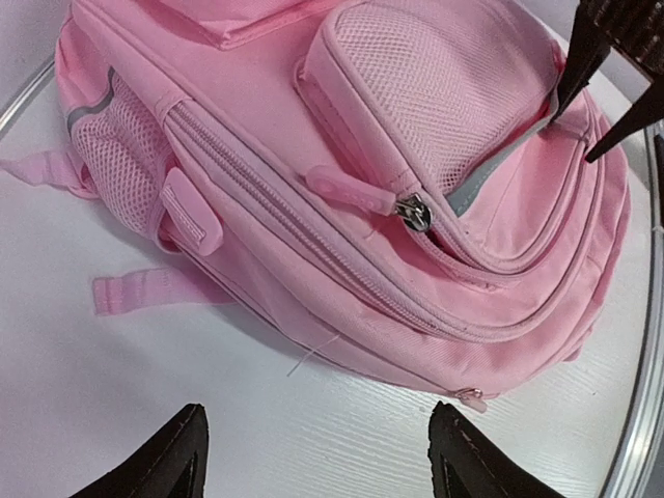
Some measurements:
Tell me how the hand must move, in its own frame, to be at the bag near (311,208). Roughly is fine. Reply in plain English.
The three-part move needed to put the fingertips on the bag is 0 cm left, 5 cm up and 5 cm forward.
What distance lies between the loose pink strap and the tips of the gripper? Roughly is fine. Reply in plain English.
Distance from the fingertips to the loose pink strap: 17 cm.
